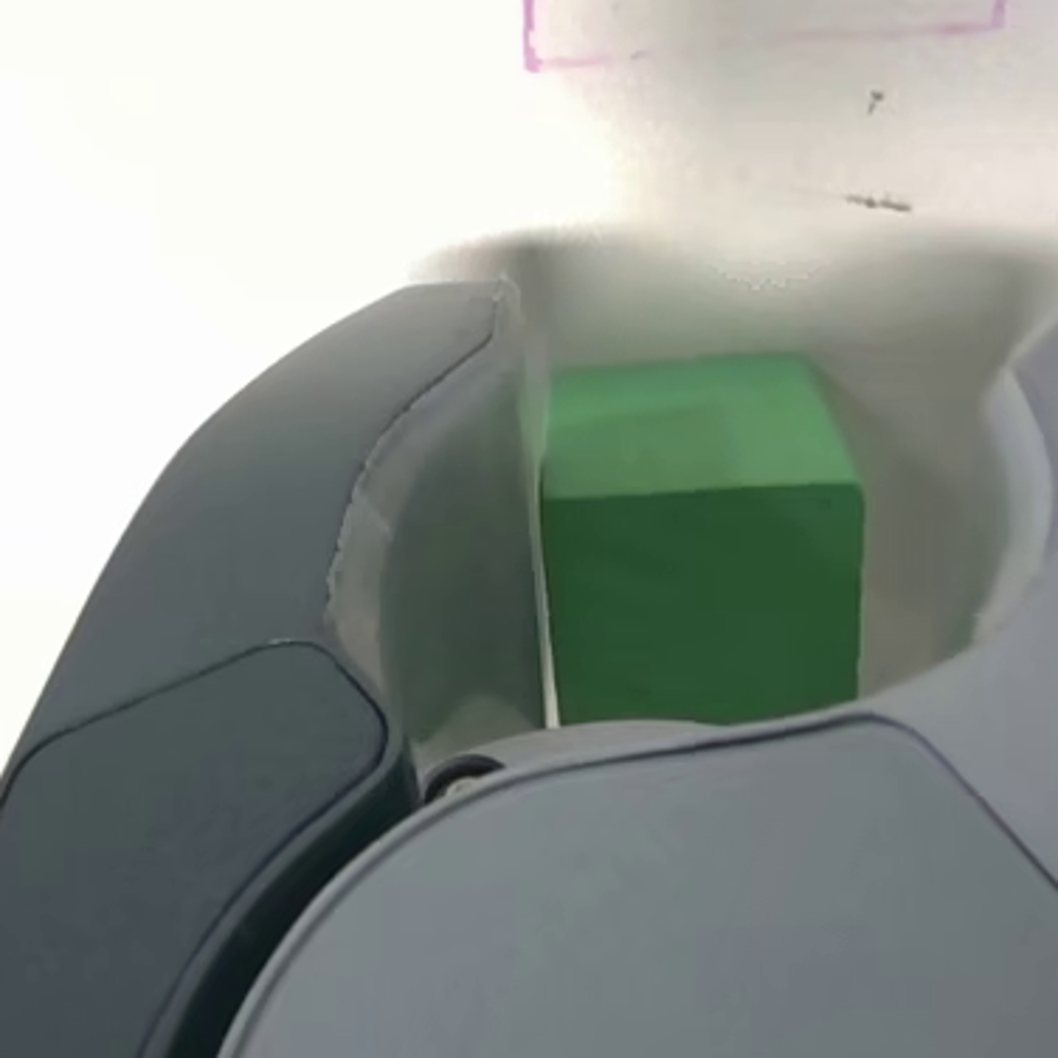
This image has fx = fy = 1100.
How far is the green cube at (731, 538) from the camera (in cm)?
12.8
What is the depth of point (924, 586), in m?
0.185
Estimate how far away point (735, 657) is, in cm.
13.3
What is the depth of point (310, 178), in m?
0.161
